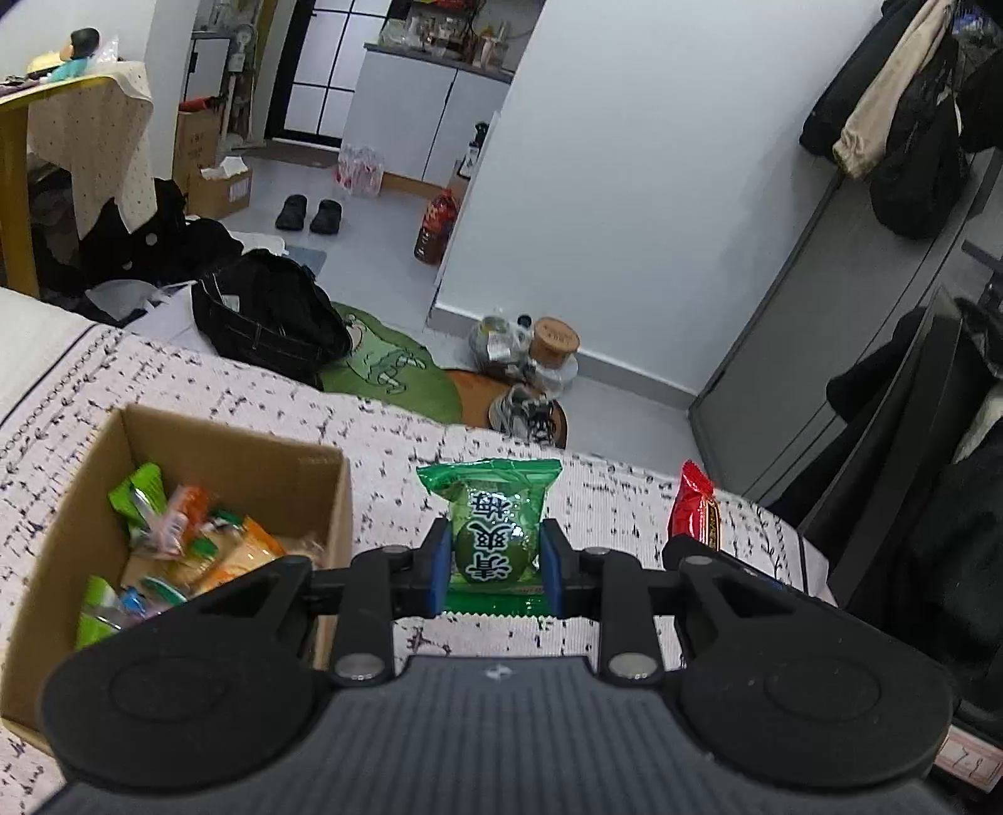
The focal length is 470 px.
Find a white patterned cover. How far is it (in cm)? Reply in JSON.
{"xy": [627, 501], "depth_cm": 41.3}
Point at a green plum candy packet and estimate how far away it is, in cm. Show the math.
Location: (491, 521)
Endpoints: (489, 459), (489, 614)
Size in the image = 614 - 459 = 155 px
Real size ≈ 5.1 cm
Depth = focal length × real size / size in the image = 470 × 5.1 / 155 = 15.5 cm
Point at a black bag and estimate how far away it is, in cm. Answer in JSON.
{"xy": [263, 314], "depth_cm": 90.7}
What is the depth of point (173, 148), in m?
1.187
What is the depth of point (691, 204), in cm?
110.4
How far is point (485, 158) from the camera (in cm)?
109.2
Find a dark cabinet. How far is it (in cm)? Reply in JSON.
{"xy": [815, 281], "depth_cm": 103.6}
